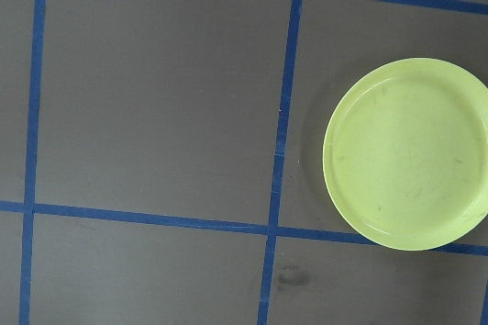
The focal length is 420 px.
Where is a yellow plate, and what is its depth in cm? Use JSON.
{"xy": [416, 151], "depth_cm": 42.7}
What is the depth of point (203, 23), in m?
0.407
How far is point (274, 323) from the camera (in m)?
0.447
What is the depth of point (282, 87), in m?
0.417
